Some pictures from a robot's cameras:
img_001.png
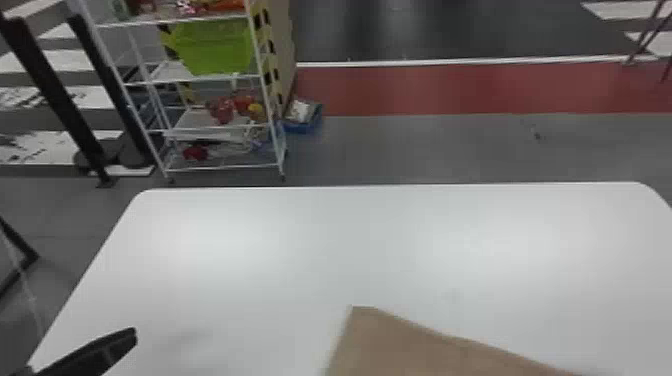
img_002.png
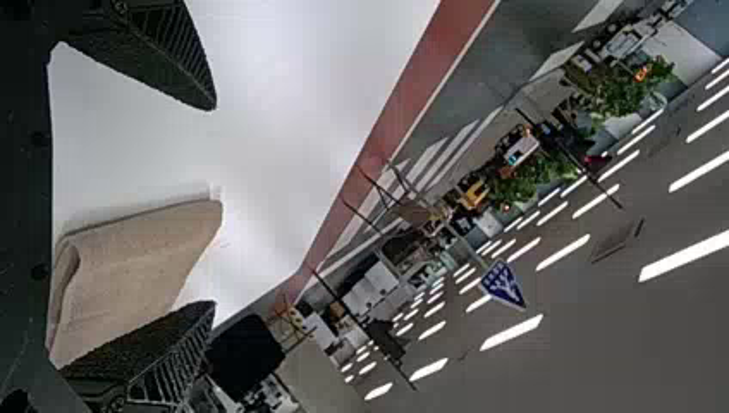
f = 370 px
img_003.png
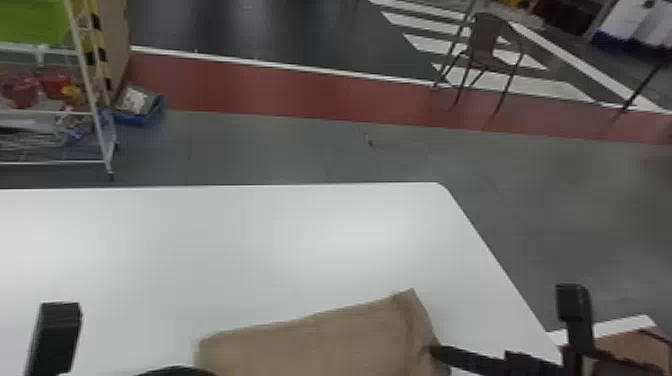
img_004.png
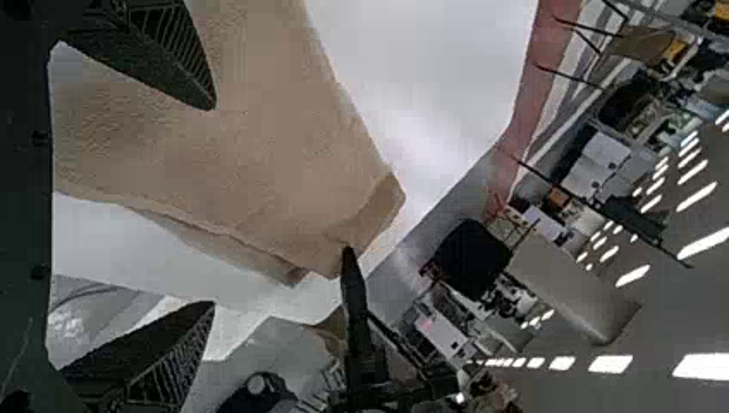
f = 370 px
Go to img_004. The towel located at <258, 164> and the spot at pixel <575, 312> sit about 21.2 feet from each other.
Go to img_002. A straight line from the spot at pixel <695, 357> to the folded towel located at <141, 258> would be 11.9 feet long.
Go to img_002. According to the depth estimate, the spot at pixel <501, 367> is 15.6 feet from the camera.
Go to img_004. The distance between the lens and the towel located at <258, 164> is 1.0 feet.
